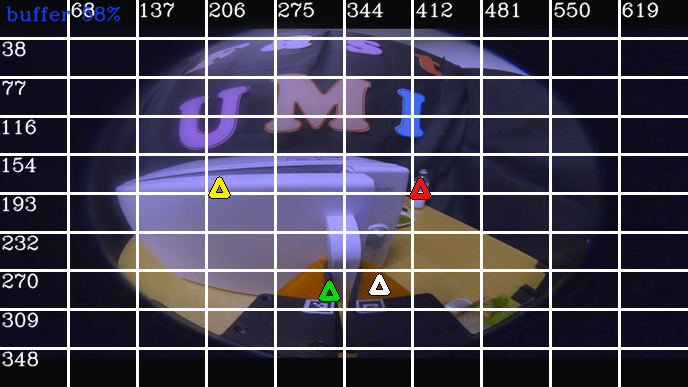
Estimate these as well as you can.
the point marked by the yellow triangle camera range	4 inches
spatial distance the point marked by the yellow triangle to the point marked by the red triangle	23 inches
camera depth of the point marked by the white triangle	4 inches
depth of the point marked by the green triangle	4 inches
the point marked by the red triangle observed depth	22 inches
